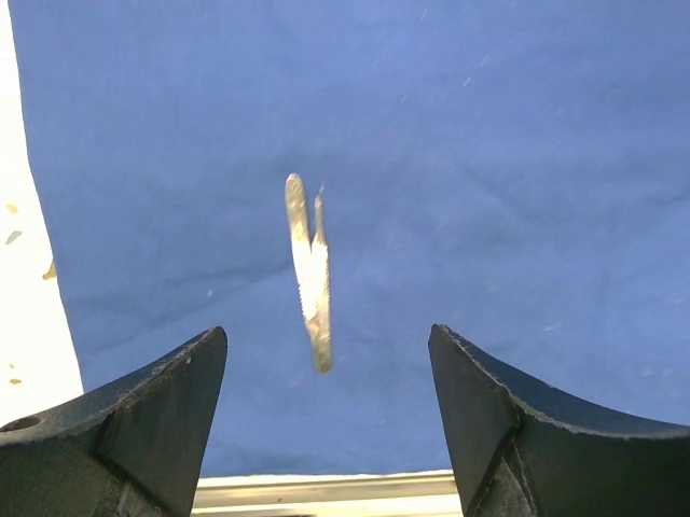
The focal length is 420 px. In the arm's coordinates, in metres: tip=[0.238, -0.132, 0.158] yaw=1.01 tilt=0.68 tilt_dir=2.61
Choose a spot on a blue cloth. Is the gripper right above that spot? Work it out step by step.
Blue cloth: pixel (494, 145)
Spot straight below the gripper: (341, 264)
Error right in the picture ≈ 0.098 m
Error up in the picture ≈ 0.078 m
Picture right, in the arm's axes = (cos(yaw), sin(yaw)) = (cos(1.01), sin(1.01)) = (0.532, 0.847)
Picture up, in the arm's axes = (-sin(yaw), cos(yaw)) = (-0.847, 0.532)
Move = error right × picture right + error up × picture up = 0.098 × (0.532, 0.847) + 0.078 × (-0.847, 0.532) = (-0.014, 0.125) m
New position = tip + move = (0.238, -0.132) + (-0.014, 0.125) = (0.224, -0.007) m
Length of the move = √((-0.014)² + 0.125²) = 0.126 m
Lined up (within 0.02 m)? 0.126 ≥ 0.02, so no
